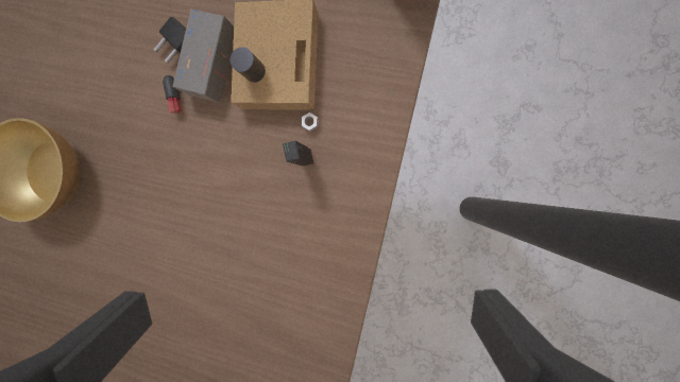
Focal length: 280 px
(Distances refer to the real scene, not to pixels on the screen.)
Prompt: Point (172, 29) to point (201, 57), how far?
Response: 61 millimetres

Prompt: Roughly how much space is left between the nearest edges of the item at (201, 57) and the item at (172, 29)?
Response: 7 millimetres

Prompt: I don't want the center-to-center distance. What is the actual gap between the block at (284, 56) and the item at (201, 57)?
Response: 8 millimetres

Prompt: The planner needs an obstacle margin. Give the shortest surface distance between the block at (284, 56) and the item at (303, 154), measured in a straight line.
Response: 41 millimetres

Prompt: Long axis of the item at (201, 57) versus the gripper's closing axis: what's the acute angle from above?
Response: 74°

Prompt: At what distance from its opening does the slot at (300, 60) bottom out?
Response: 11 millimetres

